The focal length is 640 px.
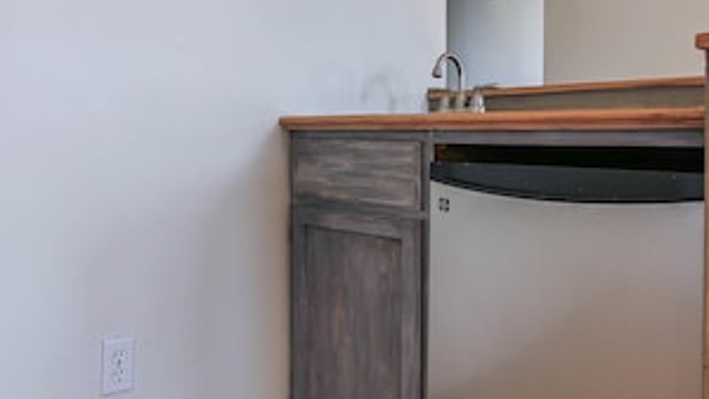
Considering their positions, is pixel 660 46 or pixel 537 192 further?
pixel 660 46

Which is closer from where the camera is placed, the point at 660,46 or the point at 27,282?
the point at 27,282

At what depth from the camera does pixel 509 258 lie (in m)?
1.15

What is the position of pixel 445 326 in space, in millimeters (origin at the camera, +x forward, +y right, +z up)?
(1267, 170, -241)

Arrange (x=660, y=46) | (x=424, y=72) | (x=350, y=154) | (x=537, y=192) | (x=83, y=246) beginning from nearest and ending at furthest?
(x=537, y=192), (x=83, y=246), (x=350, y=154), (x=424, y=72), (x=660, y=46)

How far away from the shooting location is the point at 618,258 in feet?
3.29

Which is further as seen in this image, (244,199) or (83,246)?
(244,199)

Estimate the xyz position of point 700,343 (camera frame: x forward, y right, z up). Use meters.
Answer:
(0.93, 0.47, -0.19)

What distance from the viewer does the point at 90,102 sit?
1256 mm

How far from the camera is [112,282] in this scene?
1.32m

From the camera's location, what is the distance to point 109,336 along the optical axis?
1.32 meters

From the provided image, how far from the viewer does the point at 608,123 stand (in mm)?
1027

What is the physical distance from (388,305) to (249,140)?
0.52m

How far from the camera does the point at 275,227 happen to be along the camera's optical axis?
165 cm

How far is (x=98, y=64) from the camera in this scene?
1.26 meters

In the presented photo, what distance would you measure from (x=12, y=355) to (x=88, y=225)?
273 millimetres

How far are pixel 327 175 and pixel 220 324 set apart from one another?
44cm

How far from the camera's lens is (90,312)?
4.23ft

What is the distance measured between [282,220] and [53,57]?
693 mm

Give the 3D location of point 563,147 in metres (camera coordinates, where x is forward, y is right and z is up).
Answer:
(1.09, 0.35, 0.09)

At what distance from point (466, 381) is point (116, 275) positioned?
0.73m

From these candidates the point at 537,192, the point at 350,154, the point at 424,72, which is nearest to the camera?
the point at 537,192

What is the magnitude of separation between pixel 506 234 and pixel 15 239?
901 millimetres
